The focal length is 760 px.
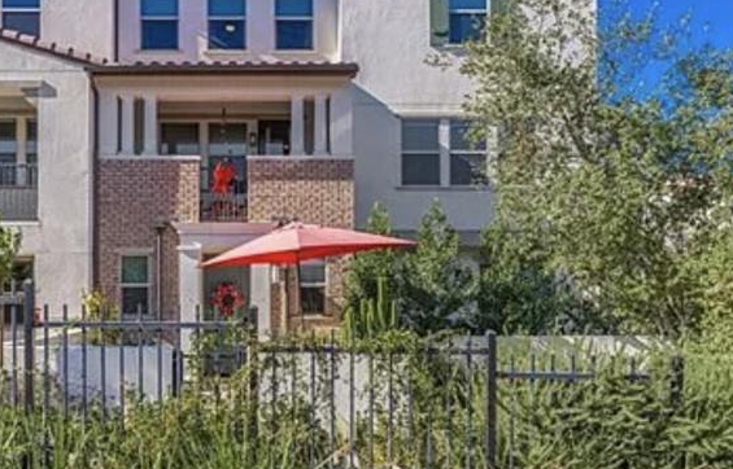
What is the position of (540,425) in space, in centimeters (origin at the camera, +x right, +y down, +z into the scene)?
(116, 130, 526)

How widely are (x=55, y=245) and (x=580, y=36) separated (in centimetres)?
1044

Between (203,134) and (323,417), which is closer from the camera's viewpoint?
(323,417)

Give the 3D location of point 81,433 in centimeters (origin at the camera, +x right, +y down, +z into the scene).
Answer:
(-201, 140, 508)

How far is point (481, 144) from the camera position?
16770mm

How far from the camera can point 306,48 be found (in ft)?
58.7

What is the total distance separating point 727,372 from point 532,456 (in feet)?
5.84

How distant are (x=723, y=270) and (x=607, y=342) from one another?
1371mm

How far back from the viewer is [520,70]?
41.0 feet

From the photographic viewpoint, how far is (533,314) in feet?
42.1

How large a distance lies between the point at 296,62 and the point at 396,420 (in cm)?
1211

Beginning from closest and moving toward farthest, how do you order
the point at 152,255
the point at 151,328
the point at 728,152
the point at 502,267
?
the point at 151,328
the point at 728,152
the point at 502,267
the point at 152,255

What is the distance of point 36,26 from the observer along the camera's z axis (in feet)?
56.0

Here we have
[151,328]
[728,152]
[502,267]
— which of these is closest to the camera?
[151,328]

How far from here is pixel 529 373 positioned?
17.6ft

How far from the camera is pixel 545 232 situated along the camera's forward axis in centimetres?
1127

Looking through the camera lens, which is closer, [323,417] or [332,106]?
[323,417]

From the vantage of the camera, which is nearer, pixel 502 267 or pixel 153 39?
pixel 502 267

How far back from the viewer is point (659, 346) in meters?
7.15

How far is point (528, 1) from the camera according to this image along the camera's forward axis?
13.0 m

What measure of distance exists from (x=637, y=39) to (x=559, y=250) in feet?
11.6

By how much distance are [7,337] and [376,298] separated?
603 centimetres

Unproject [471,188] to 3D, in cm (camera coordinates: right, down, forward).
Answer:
(226, -99, 1724)
